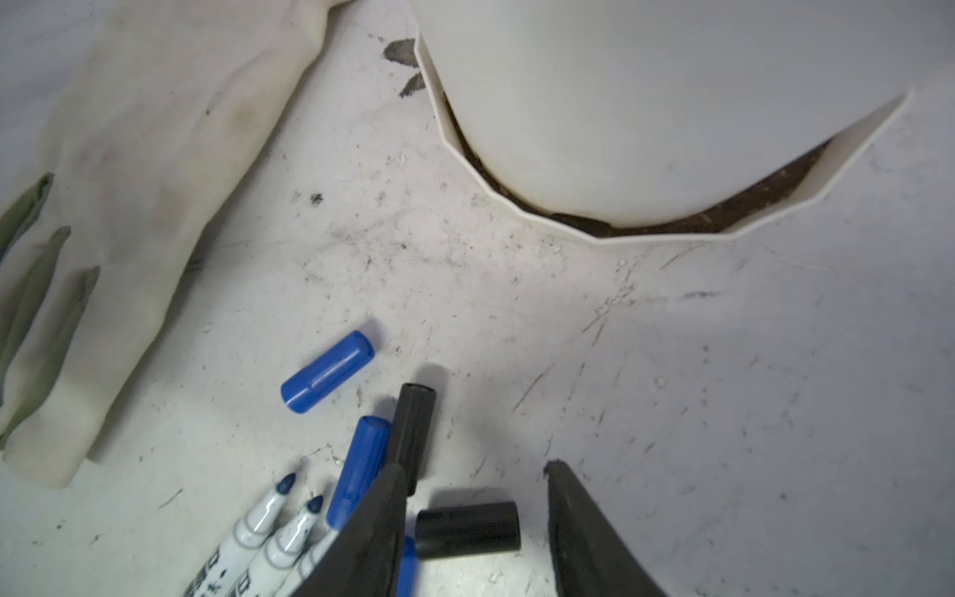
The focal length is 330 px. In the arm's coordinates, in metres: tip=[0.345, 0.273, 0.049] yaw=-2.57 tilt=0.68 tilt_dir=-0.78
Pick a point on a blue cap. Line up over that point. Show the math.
Blue cap: at (349, 355)
Spot straight below the gripper: (481, 453)
Gap right in the image ≈ -0.049 m
Gap up in the image ≈ 0.033 m
Image right, in the arm's axes = (cos(yaw), sin(yaw)) = (cos(-2.57), sin(-2.57)) = (-0.841, -0.541)
Image up, in the arm's axes = (-sin(yaw), cos(yaw)) = (0.541, -0.841)
Move = gap right · image right + gap up · image up = -0.049 · (-0.841, -0.541) + 0.033 · (0.541, -0.841) = (0.059, -0.001) m
Goal = tip + move = (0.345, 0.273) + (0.059, -0.001) = (0.404, 0.272) m
Length of the move = √(0.059² + (-0.001)²) = 0.059 m
Already lined up (within 0.02 m)? 0.059 ≥ 0.02, so no
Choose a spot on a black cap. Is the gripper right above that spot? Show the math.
Black cap: at (462, 529)
Spot straight below the gripper: (481, 453)
Gap right in the image ≈ -0.005 m
Gap up in the image ≈ -0.021 m
Image right, in the arm's axes = (cos(yaw), sin(yaw)) = (cos(-2.57), sin(-2.57)) = (-0.841, -0.541)
Image up, in the arm's axes = (-sin(yaw), cos(yaw)) = (0.541, -0.841)
Move = gap right · image right + gap up · image up = -0.005 · (-0.841, -0.541) + (-0.021) · (0.541, -0.841) = (-0.007, 0.020) m
Goal = tip + move = (0.345, 0.273) + (-0.007, 0.020) = (0.338, 0.293) m
Length of the move = √((-0.007)² + 0.020²) = 0.021 m
Lined up (within 0.02 m)? 0.021 ≥ 0.02, so no
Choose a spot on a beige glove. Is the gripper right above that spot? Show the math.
Beige glove: at (167, 113)
Spot straight below the gripper: (481, 453)
Gap right in the image ≈ -0.141 m
Gap up in the image ≈ 0.136 m
Image right, in the arm's axes = (cos(yaw), sin(yaw)) = (cos(-2.57), sin(-2.57)) = (-0.841, -0.541)
Image up, in the arm's axes = (-sin(yaw), cos(yaw)) = (0.541, -0.841)
Move = gap right · image right + gap up · image up = -0.141 · (-0.841, -0.541) + 0.136 · (0.541, -0.841) = (0.192, -0.038) m
Goal = tip + move = (0.345, 0.273) + (0.192, -0.038) = (0.537, 0.235) m
Length of the move = √(0.192² + (-0.038)²) = 0.196 m
Lined up (within 0.02 m)? 0.196 ≥ 0.02, so no
